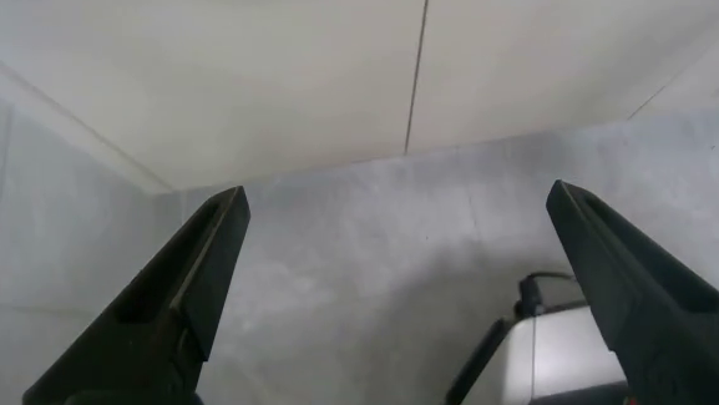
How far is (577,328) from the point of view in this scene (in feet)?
1.560

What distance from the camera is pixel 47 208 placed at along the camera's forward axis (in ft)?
1.472

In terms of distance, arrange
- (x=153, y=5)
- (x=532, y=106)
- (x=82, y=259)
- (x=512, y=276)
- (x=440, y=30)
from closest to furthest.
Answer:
1. (x=153, y=5)
2. (x=440, y=30)
3. (x=82, y=259)
4. (x=532, y=106)
5. (x=512, y=276)

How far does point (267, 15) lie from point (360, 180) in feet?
1.485

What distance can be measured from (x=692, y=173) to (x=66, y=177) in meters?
1.057

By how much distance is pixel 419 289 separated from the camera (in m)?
0.716

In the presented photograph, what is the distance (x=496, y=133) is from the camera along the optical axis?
2.120 feet

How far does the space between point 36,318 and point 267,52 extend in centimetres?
36.2

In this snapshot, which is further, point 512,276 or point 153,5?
point 512,276

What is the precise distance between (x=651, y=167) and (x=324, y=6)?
0.752 metres

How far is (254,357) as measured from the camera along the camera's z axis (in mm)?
682

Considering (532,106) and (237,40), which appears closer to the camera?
(237,40)

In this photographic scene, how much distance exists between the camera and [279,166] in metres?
0.633

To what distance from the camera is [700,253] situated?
2.409ft

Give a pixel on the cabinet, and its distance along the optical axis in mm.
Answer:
(535, 49), 451 mm

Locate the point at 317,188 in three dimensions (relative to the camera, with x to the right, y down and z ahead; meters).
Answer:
(-0.081, -0.026, 0.778)

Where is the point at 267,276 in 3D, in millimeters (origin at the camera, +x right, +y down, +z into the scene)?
(-165, 132, 722)

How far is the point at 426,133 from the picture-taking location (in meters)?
0.608
